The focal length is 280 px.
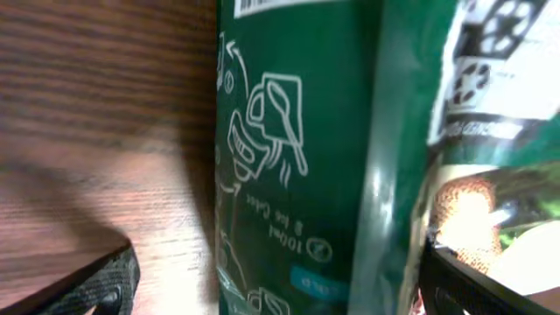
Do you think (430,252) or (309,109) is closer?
(309,109)

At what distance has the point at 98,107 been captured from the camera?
0.256ft

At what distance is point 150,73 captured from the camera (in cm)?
8.1

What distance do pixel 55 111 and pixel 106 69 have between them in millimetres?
17

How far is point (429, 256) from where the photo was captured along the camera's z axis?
85 millimetres

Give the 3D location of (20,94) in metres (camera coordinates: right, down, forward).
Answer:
(-0.064, -0.016, 0.070)

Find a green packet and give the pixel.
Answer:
(297, 150)

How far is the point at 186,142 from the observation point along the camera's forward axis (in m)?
0.091

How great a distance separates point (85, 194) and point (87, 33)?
4.5 centimetres

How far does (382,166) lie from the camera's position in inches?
2.21

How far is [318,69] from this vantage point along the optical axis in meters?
0.054

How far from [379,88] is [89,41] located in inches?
2.85

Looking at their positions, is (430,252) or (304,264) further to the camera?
(430,252)

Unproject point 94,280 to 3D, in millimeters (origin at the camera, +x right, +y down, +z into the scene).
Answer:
(-48, 32, 73)

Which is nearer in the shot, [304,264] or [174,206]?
[304,264]

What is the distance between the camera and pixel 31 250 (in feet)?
0.271

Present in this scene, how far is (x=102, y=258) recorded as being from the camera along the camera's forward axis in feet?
0.264
